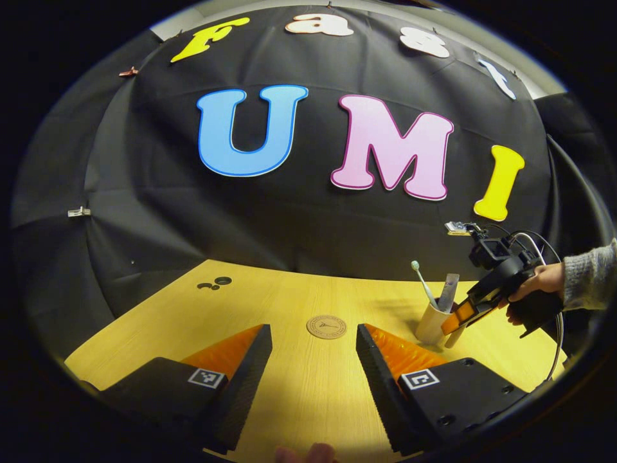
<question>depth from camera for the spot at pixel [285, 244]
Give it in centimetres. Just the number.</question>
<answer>64.9</answer>
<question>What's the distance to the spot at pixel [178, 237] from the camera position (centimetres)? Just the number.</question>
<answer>62.8</answer>
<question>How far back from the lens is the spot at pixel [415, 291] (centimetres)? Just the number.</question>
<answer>60.8</answer>
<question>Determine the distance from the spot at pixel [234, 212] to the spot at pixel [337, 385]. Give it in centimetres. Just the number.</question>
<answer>57.5</answer>
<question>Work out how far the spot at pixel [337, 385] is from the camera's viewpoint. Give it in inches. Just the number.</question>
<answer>9.5</answer>
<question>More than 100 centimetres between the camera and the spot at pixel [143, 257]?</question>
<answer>No</answer>
